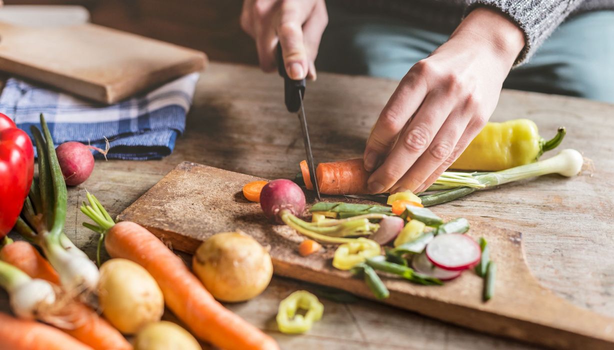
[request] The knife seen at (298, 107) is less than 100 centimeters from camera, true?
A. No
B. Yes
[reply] B
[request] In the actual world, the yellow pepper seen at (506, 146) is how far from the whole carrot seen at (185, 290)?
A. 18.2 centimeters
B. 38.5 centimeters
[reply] B
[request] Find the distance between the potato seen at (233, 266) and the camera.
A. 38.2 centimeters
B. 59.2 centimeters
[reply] B
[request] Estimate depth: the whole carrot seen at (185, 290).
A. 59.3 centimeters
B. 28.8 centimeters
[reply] A
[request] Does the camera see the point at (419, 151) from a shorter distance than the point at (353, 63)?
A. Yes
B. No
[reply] A
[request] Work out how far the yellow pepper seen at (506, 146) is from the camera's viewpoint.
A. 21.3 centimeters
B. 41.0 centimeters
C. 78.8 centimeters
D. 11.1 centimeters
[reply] C
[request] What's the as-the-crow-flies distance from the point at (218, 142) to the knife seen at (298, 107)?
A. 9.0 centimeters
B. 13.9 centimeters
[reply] B
